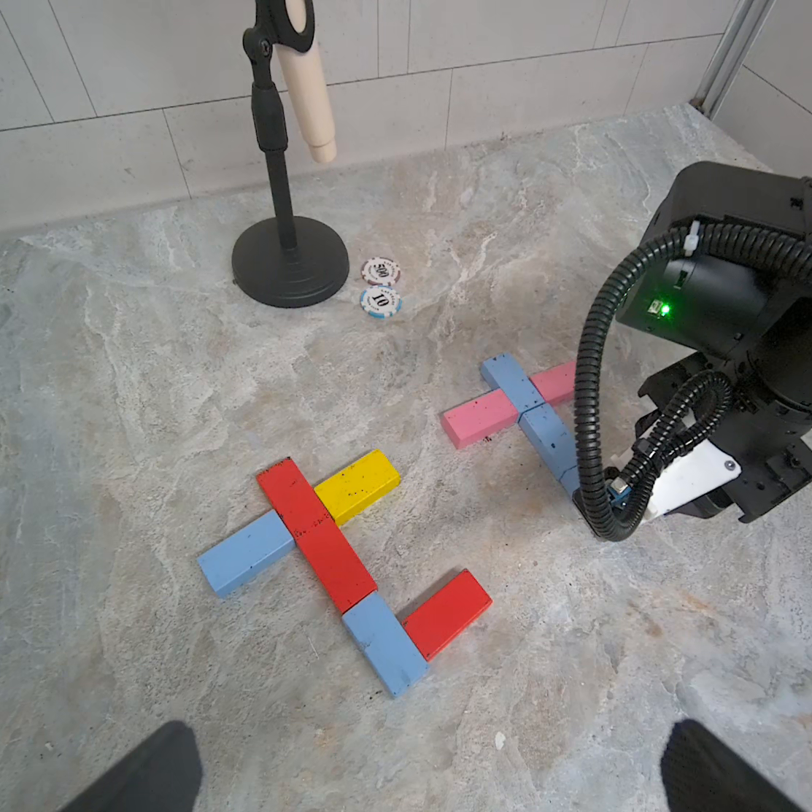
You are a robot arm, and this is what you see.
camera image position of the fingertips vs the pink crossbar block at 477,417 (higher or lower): lower
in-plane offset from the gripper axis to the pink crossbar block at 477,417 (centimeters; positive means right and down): [4, 7]
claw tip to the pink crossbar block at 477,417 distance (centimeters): 33
